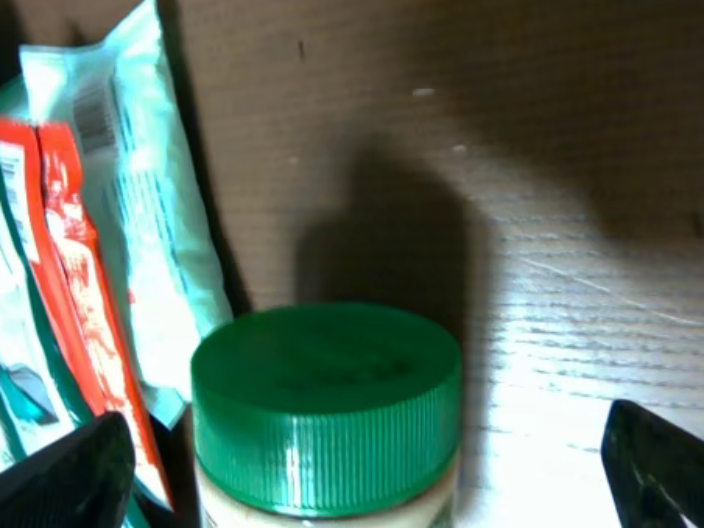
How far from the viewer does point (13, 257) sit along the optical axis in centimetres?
17.2

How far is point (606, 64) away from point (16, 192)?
6.29 inches

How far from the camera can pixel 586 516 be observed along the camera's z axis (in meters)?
0.145

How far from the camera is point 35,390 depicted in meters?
0.176

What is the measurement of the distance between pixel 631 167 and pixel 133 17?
148 mm

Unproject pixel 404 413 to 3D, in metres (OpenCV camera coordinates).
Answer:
(0.010, 0.029, 0.098)

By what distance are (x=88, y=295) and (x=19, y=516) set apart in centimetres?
10.1

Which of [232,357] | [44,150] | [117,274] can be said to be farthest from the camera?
[117,274]

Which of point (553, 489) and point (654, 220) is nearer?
point (654, 220)

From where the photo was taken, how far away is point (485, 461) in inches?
6.04

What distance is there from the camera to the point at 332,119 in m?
0.146

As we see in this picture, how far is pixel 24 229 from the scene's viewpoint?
0.149 m

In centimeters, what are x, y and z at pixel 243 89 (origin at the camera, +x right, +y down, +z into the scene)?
(-3.3, -5.3, 15.5)

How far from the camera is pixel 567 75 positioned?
120mm

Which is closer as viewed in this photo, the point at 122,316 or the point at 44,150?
the point at 44,150

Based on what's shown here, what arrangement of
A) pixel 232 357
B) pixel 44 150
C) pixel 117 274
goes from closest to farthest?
pixel 232 357
pixel 44 150
pixel 117 274

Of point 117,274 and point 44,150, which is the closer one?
point 44,150

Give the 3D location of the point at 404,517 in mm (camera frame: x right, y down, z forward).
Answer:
(11, 53, 104)

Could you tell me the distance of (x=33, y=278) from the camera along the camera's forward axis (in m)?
0.173

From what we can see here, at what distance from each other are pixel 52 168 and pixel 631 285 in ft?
0.514

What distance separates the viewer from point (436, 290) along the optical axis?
0.480ft

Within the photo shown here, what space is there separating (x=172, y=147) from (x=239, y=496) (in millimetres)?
103

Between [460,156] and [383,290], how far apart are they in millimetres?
45
